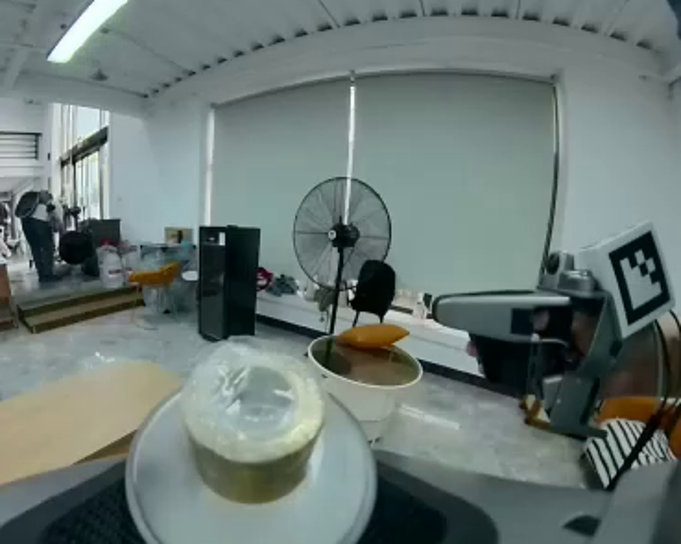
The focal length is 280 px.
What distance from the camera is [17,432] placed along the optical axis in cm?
39.8

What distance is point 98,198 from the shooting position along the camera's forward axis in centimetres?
447.7

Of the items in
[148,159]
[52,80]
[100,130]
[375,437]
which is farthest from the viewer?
[100,130]

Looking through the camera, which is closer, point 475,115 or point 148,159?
point 475,115

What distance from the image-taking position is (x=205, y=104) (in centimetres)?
305.6

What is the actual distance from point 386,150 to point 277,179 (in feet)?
3.864

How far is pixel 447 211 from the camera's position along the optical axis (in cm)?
258.1

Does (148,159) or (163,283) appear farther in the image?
(148,159)

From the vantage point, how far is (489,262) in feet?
8.244

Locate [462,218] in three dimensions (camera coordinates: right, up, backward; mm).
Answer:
(1079, 474, -2548)

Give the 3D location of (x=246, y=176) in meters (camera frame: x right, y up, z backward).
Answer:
(-1.054, 1.173, -3.145)

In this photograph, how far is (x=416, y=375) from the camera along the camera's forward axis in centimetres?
142.8

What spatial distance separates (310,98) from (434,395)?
3.025m

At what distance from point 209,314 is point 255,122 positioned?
2.294 metres

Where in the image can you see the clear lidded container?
[251, 436]

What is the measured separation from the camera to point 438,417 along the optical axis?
1896 millimetres

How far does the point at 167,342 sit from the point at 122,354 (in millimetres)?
453

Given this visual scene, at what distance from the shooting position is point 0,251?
238.2cm
